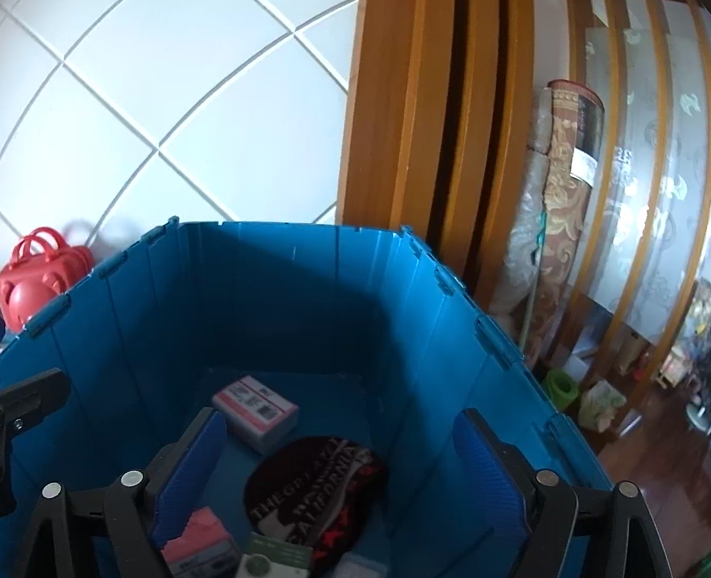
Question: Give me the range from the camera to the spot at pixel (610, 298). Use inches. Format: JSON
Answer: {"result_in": 36}

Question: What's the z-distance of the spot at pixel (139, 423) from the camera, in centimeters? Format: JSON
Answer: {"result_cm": 30}

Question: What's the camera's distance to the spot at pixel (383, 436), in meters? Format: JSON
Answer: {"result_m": 0.42}

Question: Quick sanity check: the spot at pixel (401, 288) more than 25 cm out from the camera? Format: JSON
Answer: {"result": true}

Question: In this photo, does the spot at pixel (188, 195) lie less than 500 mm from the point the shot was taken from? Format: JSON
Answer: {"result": false}

